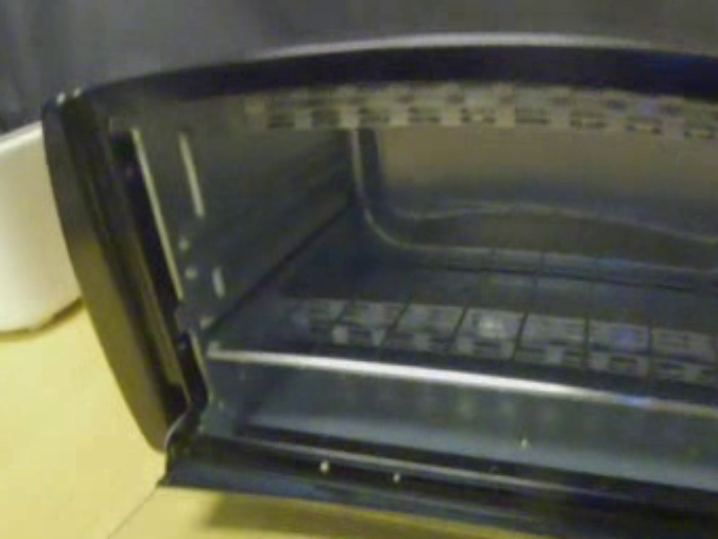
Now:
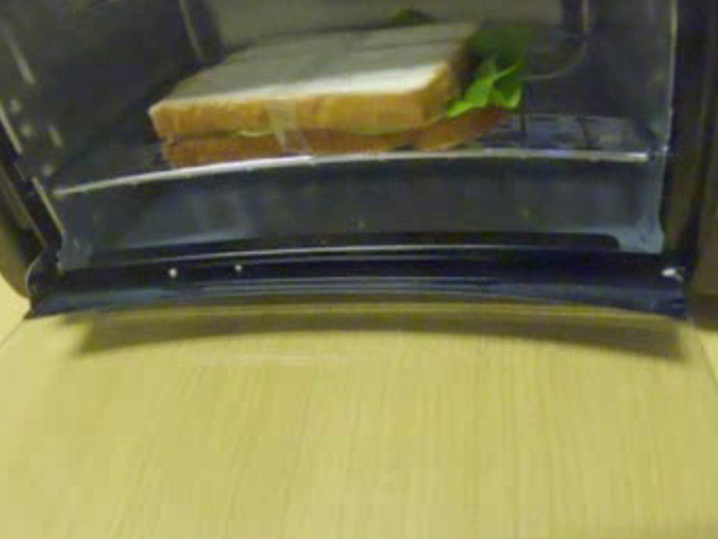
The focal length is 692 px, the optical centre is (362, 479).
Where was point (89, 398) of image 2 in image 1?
out of view
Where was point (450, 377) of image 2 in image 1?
out of view
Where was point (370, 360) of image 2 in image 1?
out of view
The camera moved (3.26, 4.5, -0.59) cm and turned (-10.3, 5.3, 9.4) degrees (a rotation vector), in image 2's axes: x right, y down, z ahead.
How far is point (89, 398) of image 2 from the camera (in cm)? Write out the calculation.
Match in image 1: out of view, so can't triangulate
Estimated depth ≈ 26.2 cm
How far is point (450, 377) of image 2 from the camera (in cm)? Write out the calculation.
Match in image 1: out of view, so can't triangulate
Estimated depth ≈ 23.7 cm
